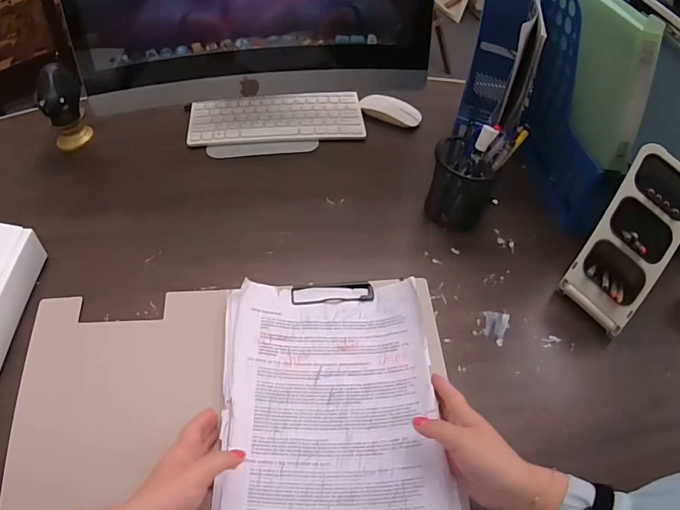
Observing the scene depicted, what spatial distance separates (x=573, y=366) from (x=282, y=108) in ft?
1.89

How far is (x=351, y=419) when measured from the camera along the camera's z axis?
1.444 ft

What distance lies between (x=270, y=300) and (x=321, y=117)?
0.36 meters

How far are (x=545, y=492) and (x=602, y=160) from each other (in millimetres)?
438

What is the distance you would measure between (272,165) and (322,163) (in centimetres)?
7.5

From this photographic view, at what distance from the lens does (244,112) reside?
73.6 centimetres

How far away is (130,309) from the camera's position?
508mm

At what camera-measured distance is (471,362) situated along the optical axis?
1.657 ft

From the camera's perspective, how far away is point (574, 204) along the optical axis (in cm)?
64.0

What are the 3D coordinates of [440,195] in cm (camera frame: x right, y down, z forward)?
(13.6, -7.9, 61.7)

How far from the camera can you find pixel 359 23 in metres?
1.09

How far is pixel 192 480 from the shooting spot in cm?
31.3

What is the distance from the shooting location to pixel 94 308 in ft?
1.65

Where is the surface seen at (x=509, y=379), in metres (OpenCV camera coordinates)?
(0.195, 0.133, 0.493)

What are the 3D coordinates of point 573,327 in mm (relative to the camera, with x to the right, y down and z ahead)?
(304, 83, 547)

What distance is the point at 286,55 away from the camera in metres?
1.08
